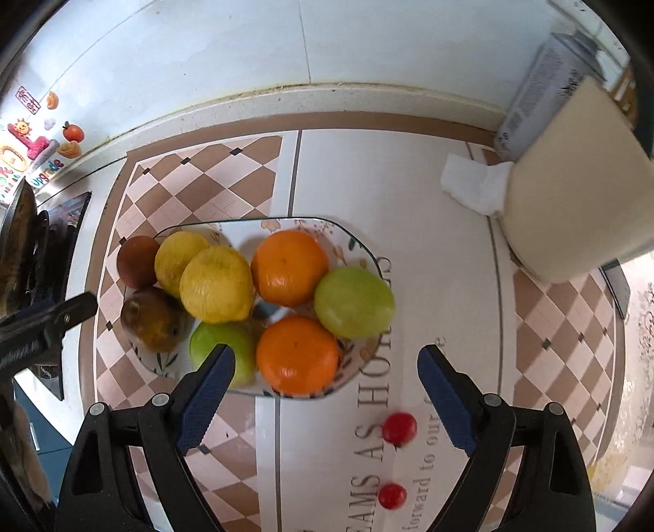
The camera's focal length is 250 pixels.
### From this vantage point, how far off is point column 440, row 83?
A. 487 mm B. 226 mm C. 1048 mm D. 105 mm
B.

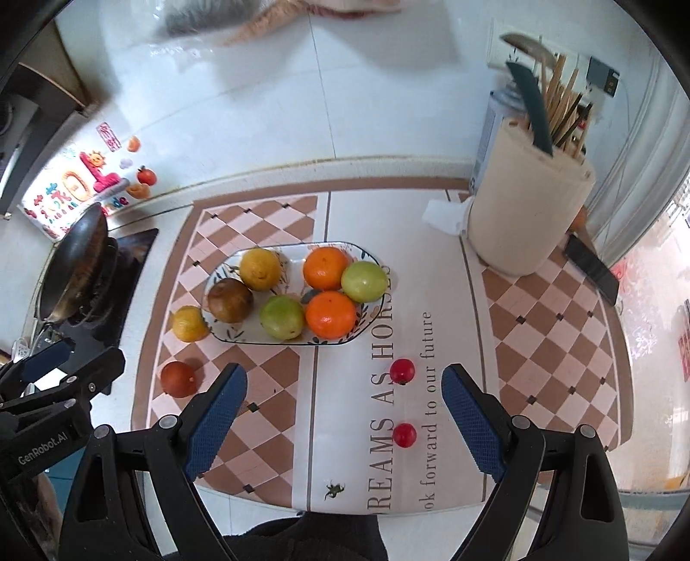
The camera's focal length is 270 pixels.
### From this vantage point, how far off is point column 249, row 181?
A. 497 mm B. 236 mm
A.

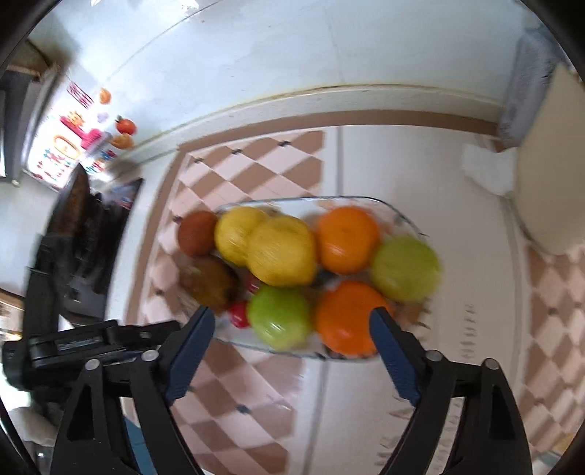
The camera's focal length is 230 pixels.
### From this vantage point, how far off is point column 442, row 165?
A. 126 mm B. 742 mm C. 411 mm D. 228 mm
D.

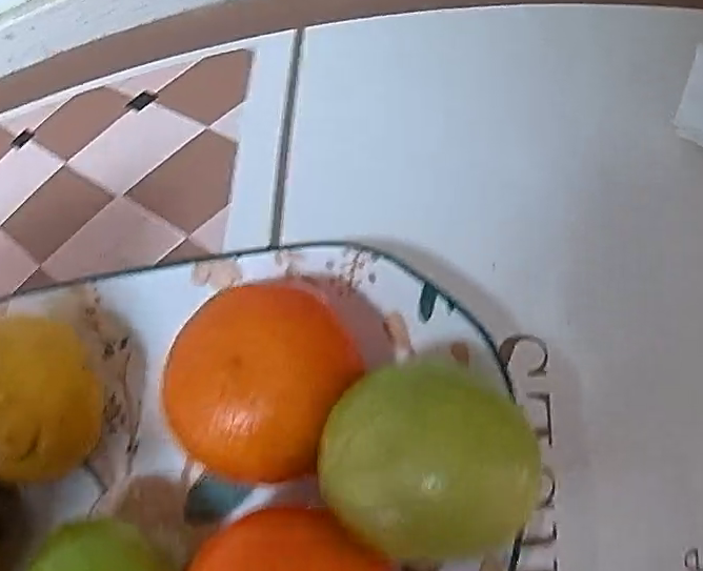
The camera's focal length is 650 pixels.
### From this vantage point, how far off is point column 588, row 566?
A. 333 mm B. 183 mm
B.

